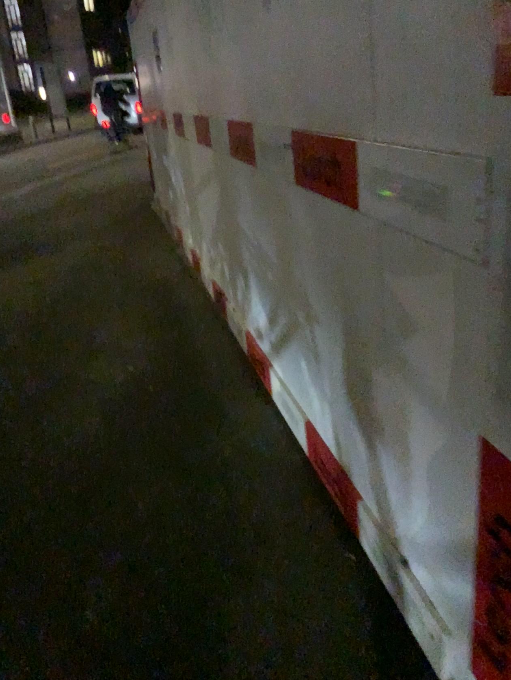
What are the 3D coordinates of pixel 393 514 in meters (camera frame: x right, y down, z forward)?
(0.34, 0.43, 1.62)

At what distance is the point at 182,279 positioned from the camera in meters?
4.74

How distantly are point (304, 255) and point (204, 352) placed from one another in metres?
1.47

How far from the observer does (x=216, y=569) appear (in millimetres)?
1864

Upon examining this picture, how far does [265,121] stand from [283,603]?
145 cm

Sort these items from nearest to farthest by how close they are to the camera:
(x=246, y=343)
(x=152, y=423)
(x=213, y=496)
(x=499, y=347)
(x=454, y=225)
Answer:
(x=499, y=347) < (x=454, y=225) < (x=213, y=496) < (x=152, y=423) < (x=246, y=343)

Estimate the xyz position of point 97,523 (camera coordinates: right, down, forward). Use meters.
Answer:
(-0.51, 0.60, 2.11)

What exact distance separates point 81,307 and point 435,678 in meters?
3.47

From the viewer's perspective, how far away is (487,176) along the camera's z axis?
89 cm

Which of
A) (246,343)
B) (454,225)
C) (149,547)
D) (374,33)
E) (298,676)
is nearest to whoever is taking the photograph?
(454,225)

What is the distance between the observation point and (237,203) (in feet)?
9.45

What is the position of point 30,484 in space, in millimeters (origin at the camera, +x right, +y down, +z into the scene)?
(-829, 530, 2395)

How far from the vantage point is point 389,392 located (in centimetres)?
149

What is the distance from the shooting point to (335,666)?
1.50m

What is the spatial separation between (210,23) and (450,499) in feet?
7.54

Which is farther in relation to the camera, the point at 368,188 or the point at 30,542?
the point at 30,542

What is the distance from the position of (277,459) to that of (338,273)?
2.93ft

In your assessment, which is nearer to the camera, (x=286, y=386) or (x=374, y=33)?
(x=374, y=33)

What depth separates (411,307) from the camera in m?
1.27

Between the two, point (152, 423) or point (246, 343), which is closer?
point (152, 423)

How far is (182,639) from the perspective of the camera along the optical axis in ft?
5.38

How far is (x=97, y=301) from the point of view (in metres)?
4.46

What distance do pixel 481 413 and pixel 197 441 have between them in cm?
163
